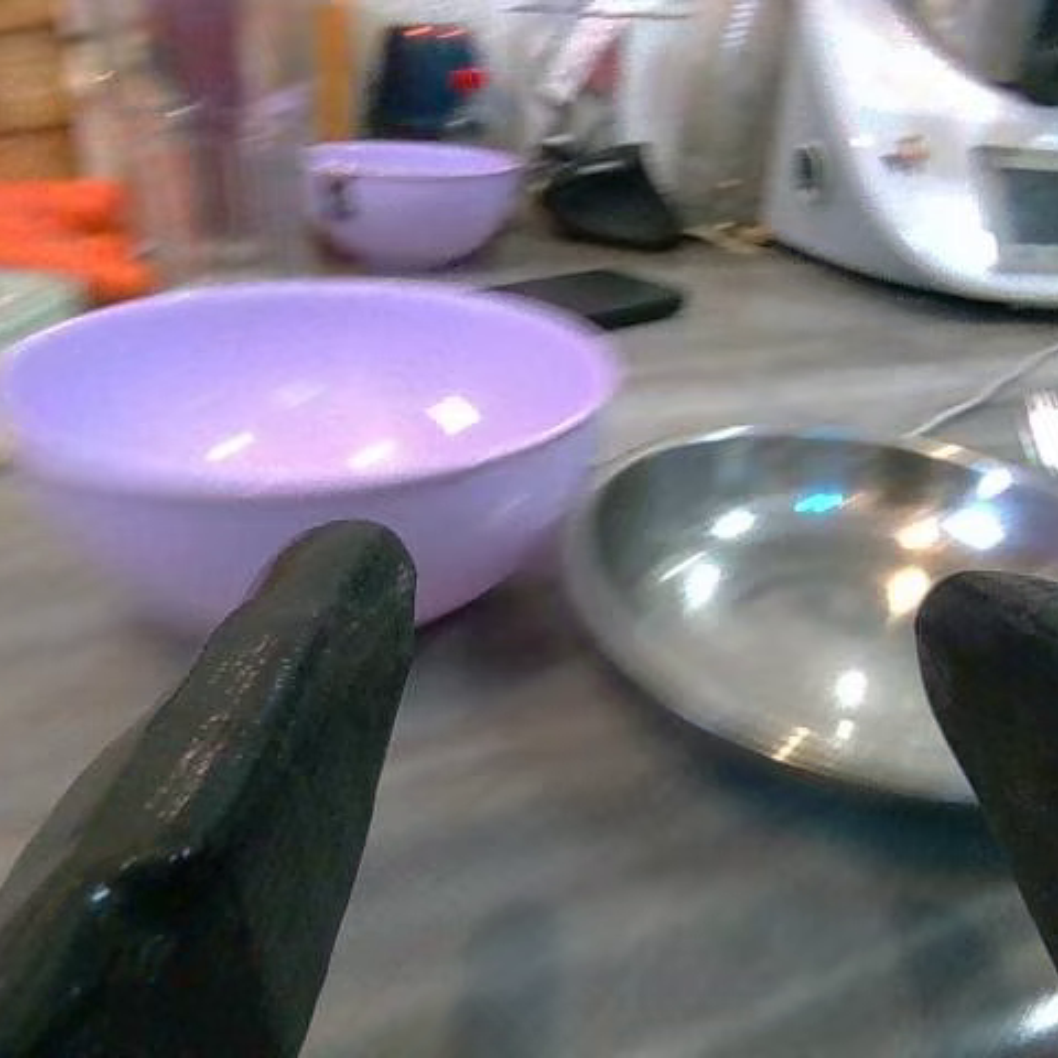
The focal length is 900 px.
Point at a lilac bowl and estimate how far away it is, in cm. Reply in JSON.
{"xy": [199, 452], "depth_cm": 24.2}
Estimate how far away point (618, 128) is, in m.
0.675
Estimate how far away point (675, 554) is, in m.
0.244
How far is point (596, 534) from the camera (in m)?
0.224
